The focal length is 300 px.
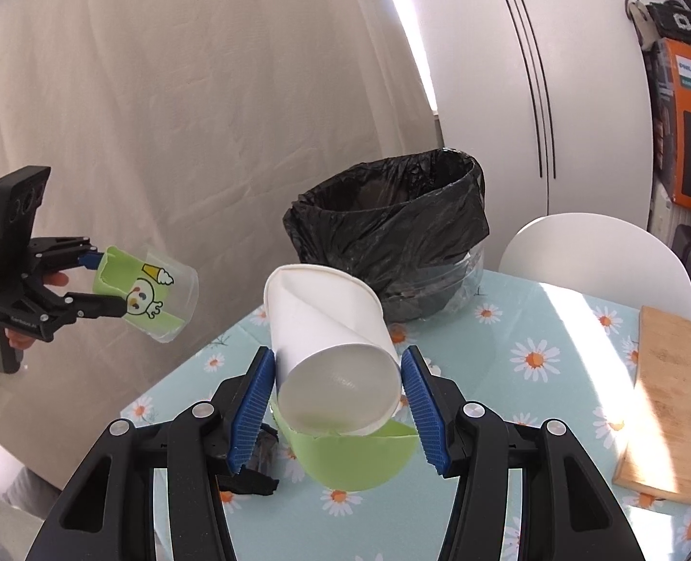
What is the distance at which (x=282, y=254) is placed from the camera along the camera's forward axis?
80.3cm

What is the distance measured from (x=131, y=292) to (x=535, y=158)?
134.3 centimetres

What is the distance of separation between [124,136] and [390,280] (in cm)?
61.1

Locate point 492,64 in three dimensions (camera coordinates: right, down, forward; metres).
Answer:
(0.603, -0.865, 0.850)

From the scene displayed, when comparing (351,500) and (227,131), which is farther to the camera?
(227,131)

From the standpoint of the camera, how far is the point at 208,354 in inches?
17.94

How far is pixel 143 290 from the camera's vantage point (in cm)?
19.2

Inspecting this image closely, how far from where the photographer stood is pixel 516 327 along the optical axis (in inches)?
13.19

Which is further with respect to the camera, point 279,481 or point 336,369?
point 279,481

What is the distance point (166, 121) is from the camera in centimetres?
50.1

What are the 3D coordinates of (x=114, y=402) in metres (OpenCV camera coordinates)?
(-0.559, 0.302, 0.517)

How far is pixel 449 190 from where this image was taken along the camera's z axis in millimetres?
271

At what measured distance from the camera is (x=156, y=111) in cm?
47.7

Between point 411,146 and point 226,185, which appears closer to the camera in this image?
point 226,185

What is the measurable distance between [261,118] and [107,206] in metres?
0.432

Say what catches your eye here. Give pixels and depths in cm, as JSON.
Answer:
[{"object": "trash bin", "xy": [393, 238], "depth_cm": 28.2}, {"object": "white paper cup", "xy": [330, 340], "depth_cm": 11.1}]

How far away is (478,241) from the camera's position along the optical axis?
0.300m

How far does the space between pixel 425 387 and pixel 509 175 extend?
1331 mm
